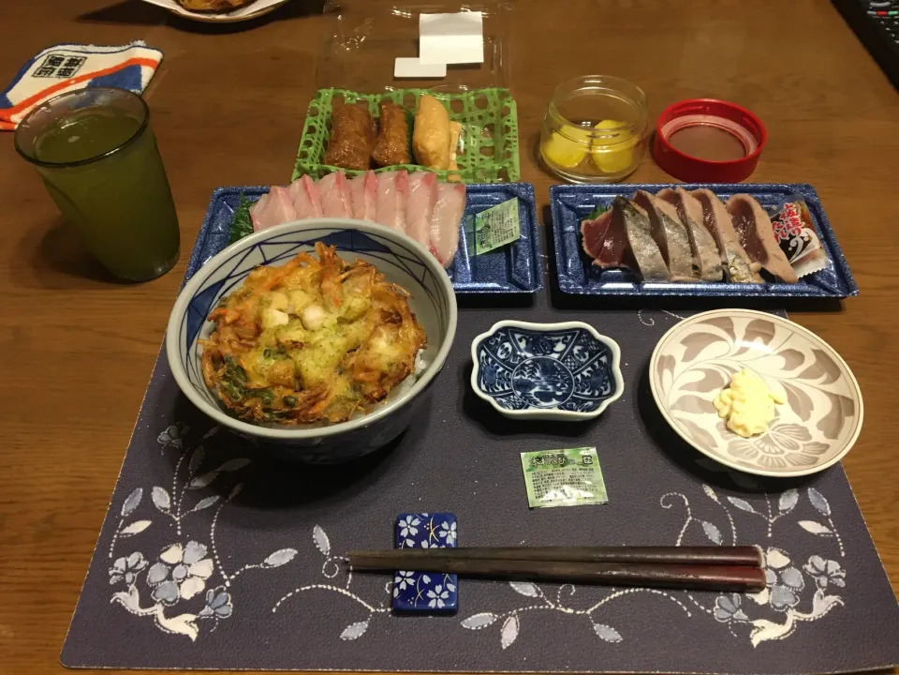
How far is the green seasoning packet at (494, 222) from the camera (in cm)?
57.2
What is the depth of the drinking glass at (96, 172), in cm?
51.1
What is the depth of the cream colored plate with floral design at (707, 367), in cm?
48.0
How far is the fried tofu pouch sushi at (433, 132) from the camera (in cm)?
65.8
